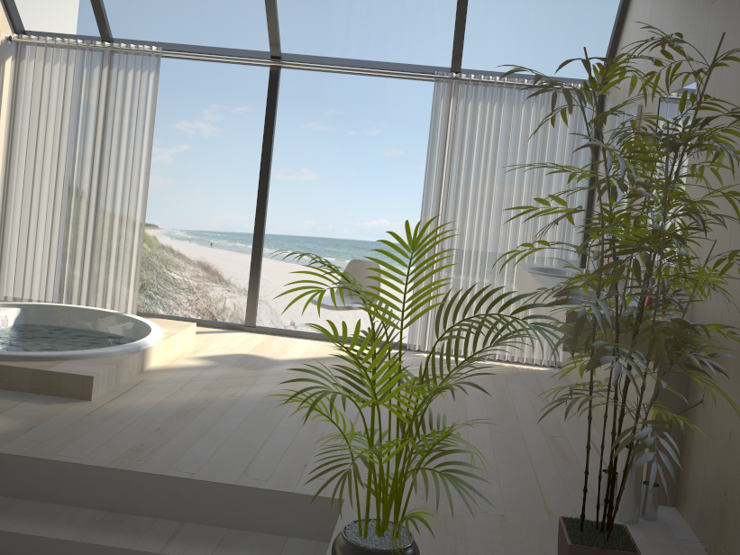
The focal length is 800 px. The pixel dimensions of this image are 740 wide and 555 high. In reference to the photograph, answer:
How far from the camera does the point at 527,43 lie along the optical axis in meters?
15.5

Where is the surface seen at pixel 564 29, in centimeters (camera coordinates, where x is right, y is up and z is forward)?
(383, 487, 1528)

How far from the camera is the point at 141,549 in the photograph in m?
2.98

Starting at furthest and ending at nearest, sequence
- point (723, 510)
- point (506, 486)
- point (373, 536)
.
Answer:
point (506, 486)
point (723, 510)
point (373, 536)

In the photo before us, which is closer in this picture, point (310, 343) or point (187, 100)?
point (310, 343)

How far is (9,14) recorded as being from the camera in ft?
19.6

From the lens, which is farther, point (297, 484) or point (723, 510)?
point (297, 484)

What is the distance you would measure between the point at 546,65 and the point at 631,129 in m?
14.0

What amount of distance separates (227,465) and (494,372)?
8.84 feet

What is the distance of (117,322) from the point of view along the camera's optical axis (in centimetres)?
557

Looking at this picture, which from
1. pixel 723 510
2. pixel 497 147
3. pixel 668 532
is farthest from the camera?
pixel 497 147

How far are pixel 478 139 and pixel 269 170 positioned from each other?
1.61 metres

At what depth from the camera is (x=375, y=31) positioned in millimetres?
15903

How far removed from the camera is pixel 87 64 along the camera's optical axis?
602 centimetres

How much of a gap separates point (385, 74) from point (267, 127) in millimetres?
1001

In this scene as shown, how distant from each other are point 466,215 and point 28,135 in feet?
11.2

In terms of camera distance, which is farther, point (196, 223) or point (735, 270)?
point (196, 223)

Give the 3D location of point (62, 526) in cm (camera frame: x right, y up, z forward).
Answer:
(-115, -93, 309)

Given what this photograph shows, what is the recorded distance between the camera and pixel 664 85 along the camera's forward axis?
13.6 ft

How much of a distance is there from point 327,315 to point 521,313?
10.9m

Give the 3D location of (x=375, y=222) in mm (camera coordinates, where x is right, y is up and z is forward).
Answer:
(111, 1121, 16336)

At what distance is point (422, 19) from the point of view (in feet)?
51.9

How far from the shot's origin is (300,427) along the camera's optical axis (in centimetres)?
400
